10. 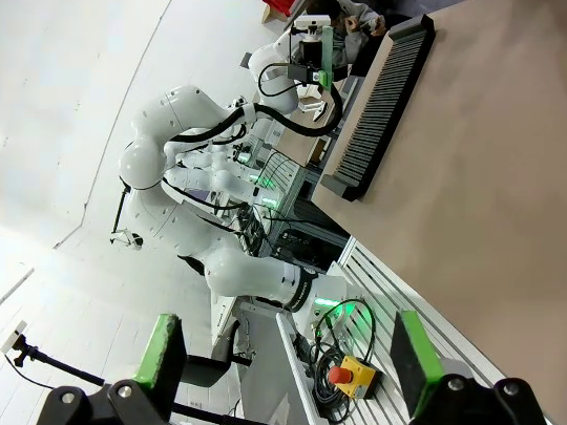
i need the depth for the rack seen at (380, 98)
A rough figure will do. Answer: Approx. 89 centimetres
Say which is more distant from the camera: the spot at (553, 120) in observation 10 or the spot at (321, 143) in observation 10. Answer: The spot at (321, 143) in observation 10
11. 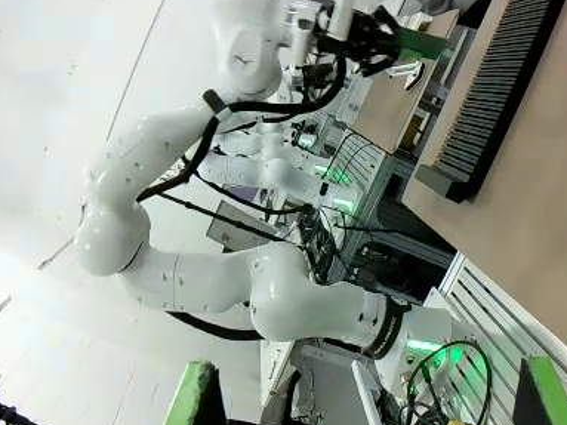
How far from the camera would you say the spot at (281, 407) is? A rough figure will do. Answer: Approx. 276 centimetres
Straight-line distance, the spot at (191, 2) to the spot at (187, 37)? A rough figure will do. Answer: Approx. 35 centimetres
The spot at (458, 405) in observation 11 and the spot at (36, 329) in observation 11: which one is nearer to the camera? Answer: The spot at (458, 405) in observation 11
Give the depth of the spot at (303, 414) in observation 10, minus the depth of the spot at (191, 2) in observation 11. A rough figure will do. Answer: -393 centimetres
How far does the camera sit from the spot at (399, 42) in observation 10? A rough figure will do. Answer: Approx. 89 centimetres
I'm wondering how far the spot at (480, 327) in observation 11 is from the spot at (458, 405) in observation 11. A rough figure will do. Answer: Approx. 15 centimetres
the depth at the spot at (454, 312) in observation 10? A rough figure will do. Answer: Approx. 46 centimetres
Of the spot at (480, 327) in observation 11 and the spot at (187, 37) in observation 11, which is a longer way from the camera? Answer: The spot at (187, 37) in observation 11
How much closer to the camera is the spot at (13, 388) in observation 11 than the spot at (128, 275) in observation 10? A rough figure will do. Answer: 153 centimetres
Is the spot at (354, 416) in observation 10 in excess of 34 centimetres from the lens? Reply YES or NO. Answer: YES
